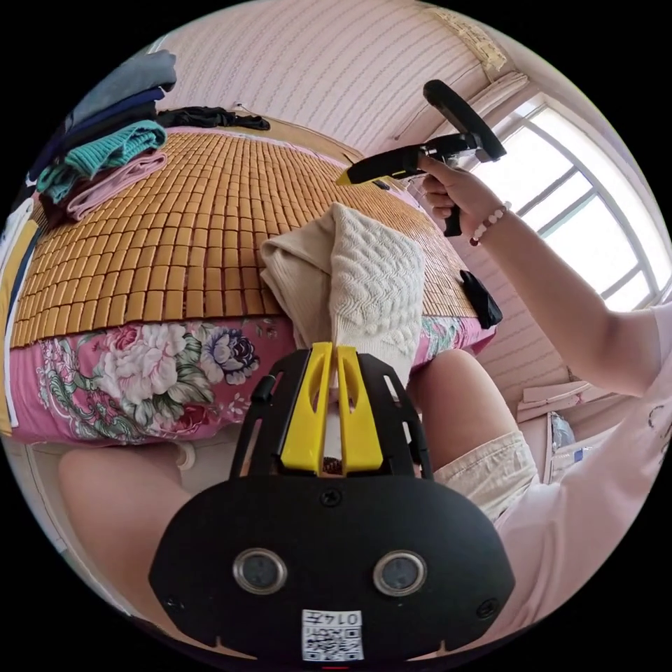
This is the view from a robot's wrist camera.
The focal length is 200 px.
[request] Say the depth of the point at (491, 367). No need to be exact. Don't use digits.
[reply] One hundred eighty-nine centimetres.
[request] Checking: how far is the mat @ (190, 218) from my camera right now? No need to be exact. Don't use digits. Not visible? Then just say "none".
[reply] Twenty-nine centimetres.
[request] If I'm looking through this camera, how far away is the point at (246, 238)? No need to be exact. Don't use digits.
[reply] Thirty-five centimetres.
